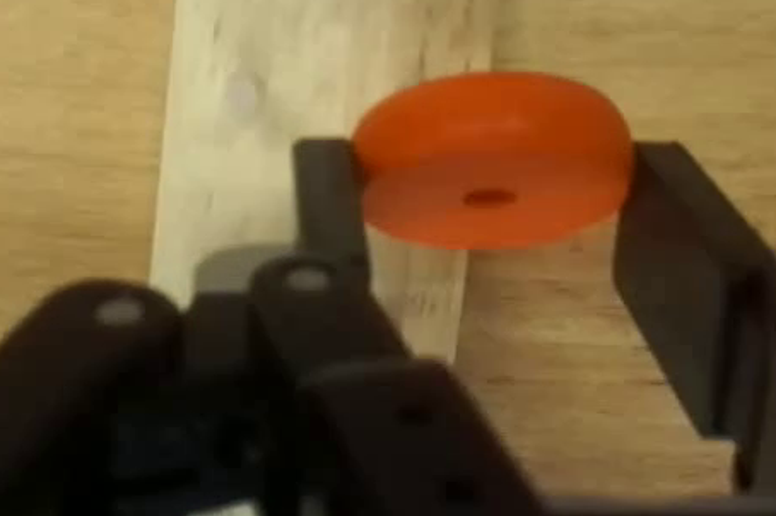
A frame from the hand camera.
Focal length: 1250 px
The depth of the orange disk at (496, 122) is 6.1 in.
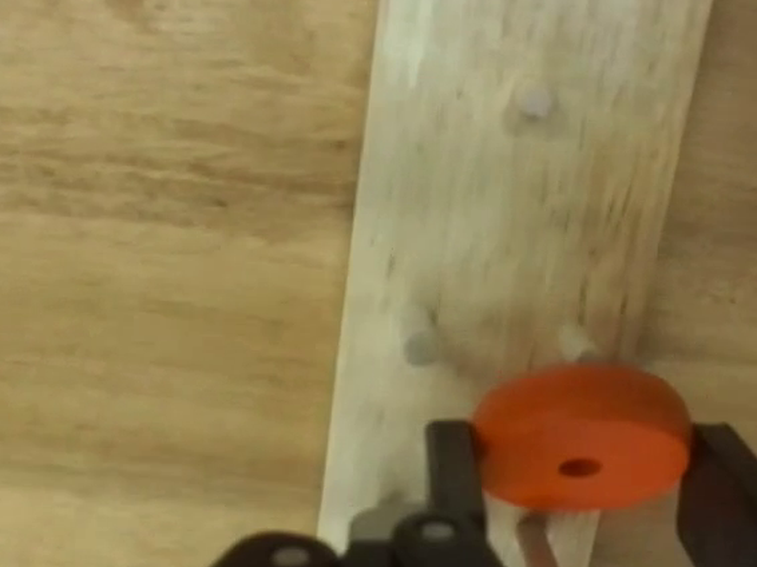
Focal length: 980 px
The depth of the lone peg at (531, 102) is 6.9 in.
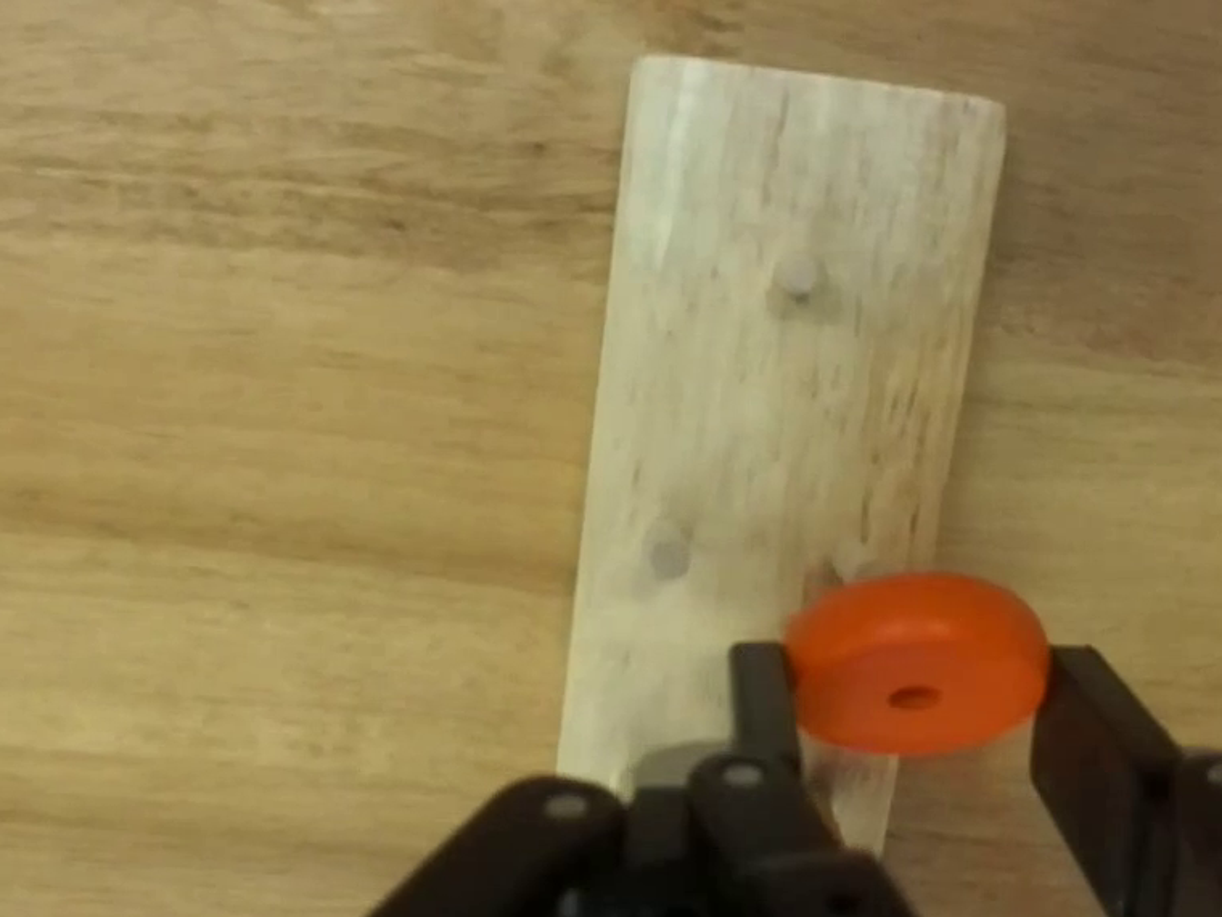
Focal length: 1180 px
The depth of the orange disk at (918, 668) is 6.0 in.
